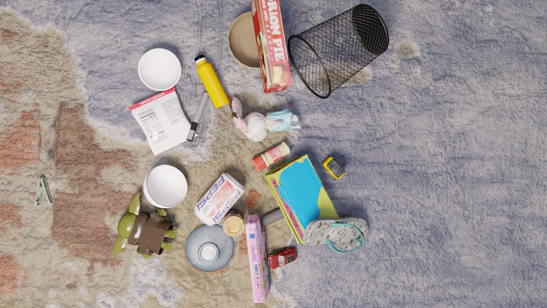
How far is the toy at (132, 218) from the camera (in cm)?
104.1
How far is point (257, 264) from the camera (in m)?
1.03
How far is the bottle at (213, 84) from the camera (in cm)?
106.1
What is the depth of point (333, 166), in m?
1.08
